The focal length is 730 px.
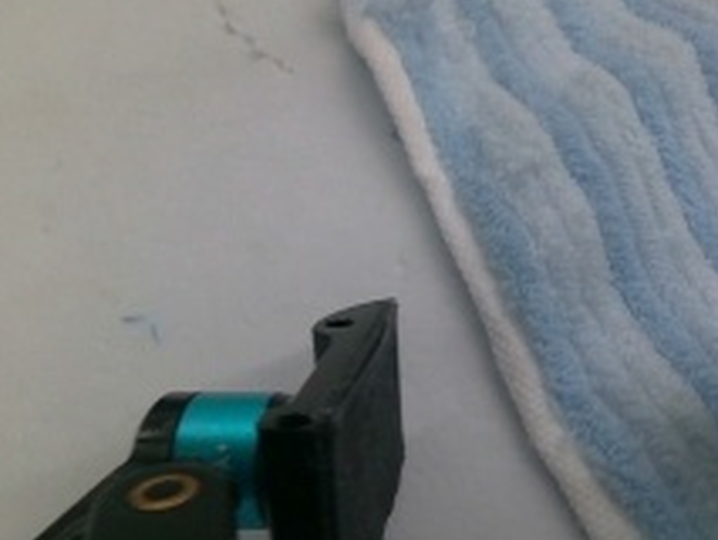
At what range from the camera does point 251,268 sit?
0.416 ft

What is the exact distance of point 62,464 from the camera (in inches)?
4.31

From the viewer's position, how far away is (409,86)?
15.0 centimetres

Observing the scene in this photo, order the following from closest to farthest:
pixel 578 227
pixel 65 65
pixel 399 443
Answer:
pixel 399 443 → pixel 578 227 → pixel 65 65

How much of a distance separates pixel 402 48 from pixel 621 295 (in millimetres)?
71

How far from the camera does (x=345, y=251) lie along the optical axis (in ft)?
0.421

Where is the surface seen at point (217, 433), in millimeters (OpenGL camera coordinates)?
(-14, -17, -78)

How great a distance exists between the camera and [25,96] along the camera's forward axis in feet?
0.495

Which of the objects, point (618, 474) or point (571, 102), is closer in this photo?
point (618, 474)

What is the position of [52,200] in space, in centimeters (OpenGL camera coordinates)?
(-5.0, 1.1, -13.6)

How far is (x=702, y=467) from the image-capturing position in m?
0.103

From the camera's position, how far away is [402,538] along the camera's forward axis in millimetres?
100

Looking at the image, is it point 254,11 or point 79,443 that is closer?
point 79,443

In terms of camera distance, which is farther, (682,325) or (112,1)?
(112,1)

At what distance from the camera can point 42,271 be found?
5.05 inches

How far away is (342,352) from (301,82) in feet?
0.275

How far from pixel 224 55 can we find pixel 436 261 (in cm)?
6.4

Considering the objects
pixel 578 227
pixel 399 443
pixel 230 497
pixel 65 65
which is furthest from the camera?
pixel 65 65

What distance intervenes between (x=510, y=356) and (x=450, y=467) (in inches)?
0.83

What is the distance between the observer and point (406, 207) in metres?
0.133

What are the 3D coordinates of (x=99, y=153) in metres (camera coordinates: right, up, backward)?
(-0.044, 0.020, -0.142)
